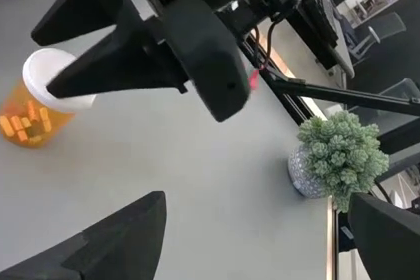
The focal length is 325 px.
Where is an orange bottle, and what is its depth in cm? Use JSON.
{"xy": [32, 116], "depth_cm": 20.7}
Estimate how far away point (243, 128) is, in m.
0.48
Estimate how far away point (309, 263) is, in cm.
45.9
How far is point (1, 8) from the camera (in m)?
0.27
